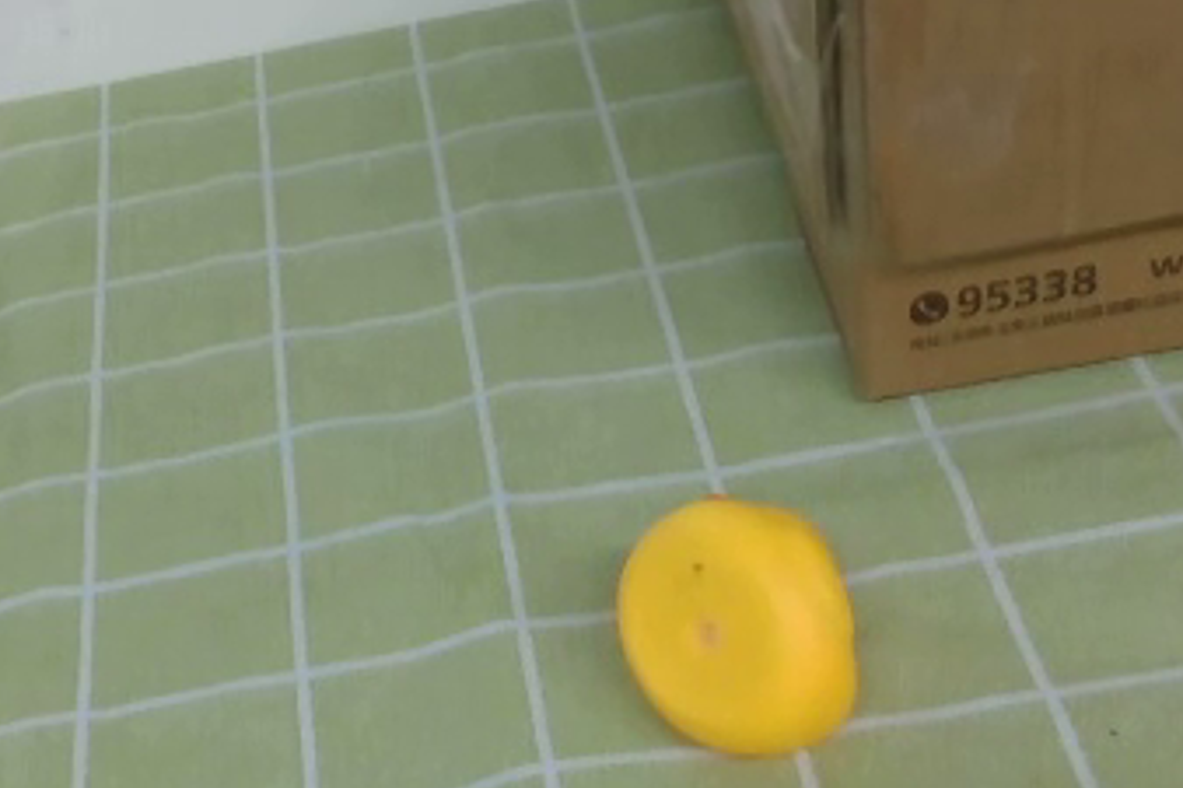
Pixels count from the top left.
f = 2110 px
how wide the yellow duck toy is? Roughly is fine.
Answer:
About 2 in
